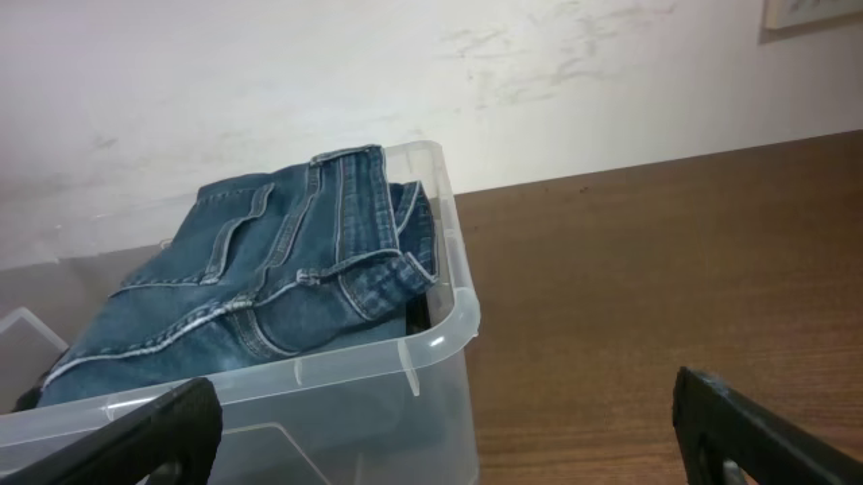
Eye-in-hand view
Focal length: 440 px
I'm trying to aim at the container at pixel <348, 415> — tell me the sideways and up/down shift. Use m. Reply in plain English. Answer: 0.041 meters left and 0.101 meters down in the end effector's frame.
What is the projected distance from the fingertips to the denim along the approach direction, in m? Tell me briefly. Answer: 0.152 meters in the pointing direction.
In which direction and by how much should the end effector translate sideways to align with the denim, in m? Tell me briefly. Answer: My estimate is 0.080 meters left.
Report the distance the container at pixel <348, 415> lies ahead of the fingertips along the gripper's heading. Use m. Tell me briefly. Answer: About 0.092 meters, forward only.
